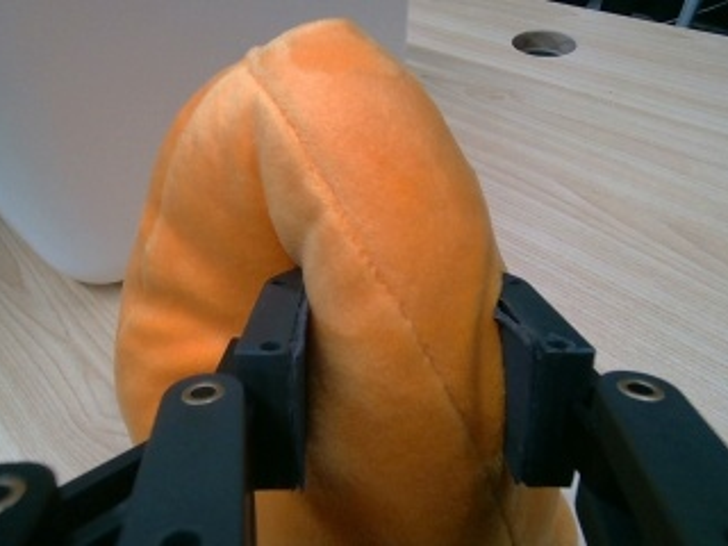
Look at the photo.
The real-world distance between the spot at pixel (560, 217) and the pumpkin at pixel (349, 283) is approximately 21.3 cm.
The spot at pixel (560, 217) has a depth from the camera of 25.9 cm.
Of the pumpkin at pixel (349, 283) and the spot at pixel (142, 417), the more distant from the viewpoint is the spot at pixel (142, 417).
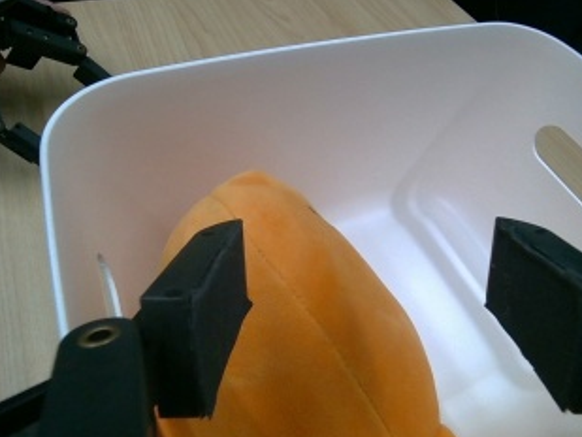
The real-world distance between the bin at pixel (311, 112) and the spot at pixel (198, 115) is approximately 6.1 cm.
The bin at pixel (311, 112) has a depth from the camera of 21.8 cm.
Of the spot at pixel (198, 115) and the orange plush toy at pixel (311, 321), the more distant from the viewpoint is the spot at pixel (198, 115).
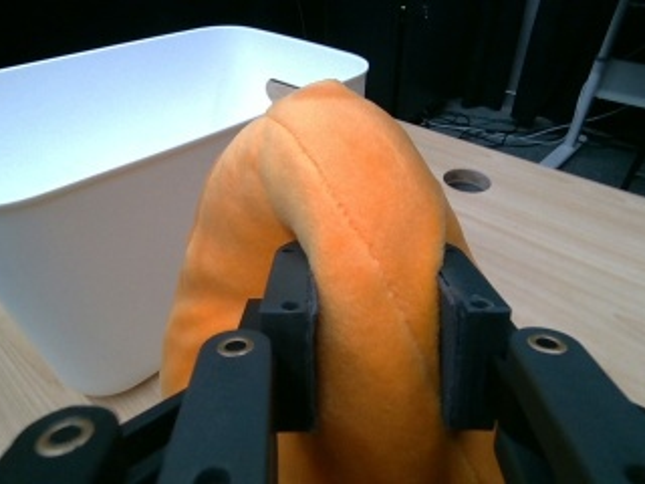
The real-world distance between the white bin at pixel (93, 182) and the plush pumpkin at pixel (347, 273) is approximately 14.3 cm.
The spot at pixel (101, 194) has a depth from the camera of 18.4 cm.
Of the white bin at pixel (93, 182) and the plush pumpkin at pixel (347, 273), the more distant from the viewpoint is the white bin.
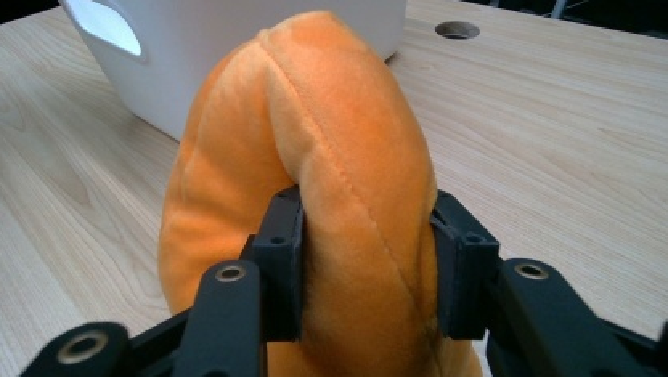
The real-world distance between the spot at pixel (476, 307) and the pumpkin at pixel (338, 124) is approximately 4.9 cm.
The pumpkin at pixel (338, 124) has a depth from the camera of 7.7 cm.
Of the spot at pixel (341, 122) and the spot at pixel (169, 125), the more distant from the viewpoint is the spot at pixel (169, 125).
